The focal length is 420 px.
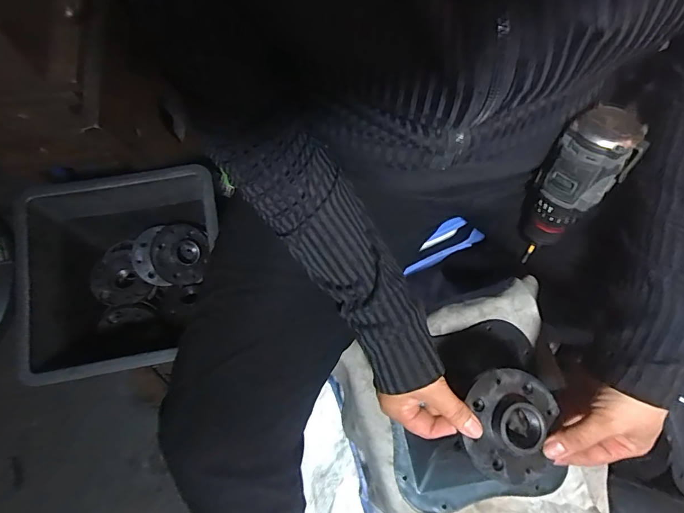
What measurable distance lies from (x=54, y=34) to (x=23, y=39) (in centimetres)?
8.0

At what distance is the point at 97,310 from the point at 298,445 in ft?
1.354

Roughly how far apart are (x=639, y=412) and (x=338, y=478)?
474 mm

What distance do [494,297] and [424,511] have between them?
251mm

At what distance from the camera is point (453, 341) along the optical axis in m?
0.495

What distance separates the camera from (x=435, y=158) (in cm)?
34.1

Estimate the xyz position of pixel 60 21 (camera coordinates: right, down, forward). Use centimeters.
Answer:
(-38.5, -32.1, 54.6)

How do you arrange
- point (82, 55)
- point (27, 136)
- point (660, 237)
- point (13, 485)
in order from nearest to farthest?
point (660, 237), point (82, 55), point (27, 136), point (13, 485)

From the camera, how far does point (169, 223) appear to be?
0.663 metres

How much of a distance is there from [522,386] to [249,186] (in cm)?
30.5

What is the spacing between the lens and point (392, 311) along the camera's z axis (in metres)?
0.355

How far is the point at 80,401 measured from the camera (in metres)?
0.690

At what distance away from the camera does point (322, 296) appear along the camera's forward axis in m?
0.401

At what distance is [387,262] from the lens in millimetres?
367

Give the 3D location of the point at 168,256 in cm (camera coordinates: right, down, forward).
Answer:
(-27.5, 0.0, 64.3)

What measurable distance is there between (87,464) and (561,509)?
2.309ft

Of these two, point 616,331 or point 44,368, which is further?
point 44,368

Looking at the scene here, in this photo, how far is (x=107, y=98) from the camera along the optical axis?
50.4 cm

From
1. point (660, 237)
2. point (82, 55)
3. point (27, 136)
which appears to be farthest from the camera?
point (27, 136)

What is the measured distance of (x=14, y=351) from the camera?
677 mm

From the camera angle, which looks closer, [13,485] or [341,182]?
[341,182]

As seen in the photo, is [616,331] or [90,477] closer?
[616,331]

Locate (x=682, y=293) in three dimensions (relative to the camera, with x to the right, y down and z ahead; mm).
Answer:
(261, 29, 340)
